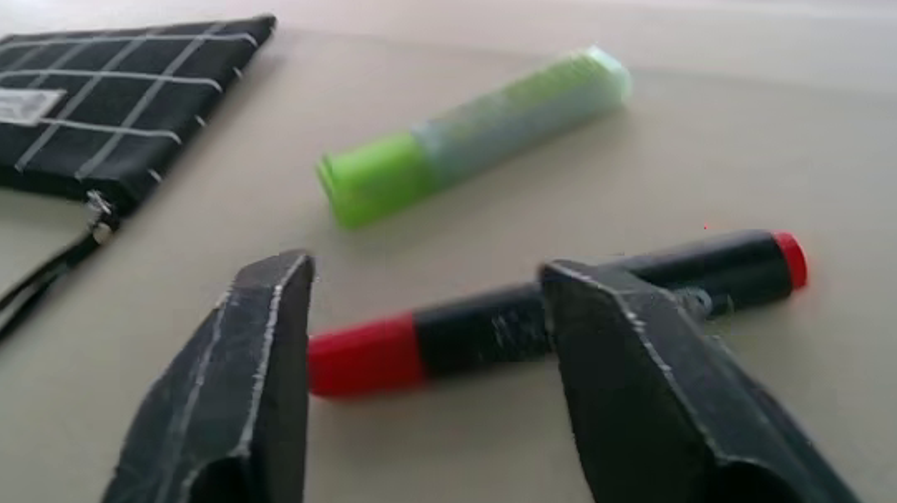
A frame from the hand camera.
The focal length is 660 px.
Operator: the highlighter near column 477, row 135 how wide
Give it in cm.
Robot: Just about 2.3 centimetres.
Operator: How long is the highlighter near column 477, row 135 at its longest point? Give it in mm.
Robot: About 107 millimetres.
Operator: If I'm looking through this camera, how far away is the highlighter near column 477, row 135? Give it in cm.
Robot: 21.0 centimetres.
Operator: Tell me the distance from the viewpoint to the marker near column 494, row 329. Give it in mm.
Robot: The marker near column 494, row 329 sits about 162 millimetres away.
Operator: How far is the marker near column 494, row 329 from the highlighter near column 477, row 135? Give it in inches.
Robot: 2.8 inches or so.
